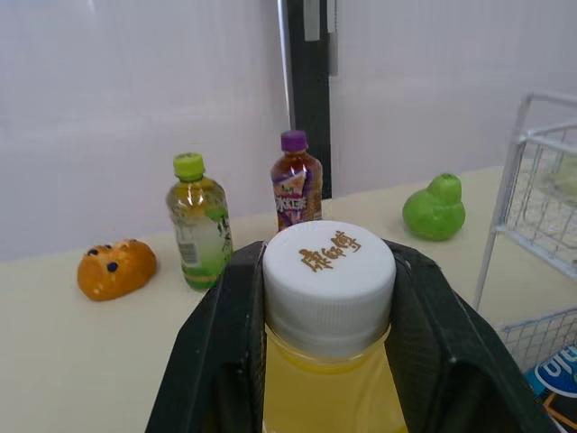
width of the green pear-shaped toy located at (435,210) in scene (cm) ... 8
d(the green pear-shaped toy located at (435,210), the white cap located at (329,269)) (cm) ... 40
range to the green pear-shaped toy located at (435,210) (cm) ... 44
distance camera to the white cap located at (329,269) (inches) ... 3
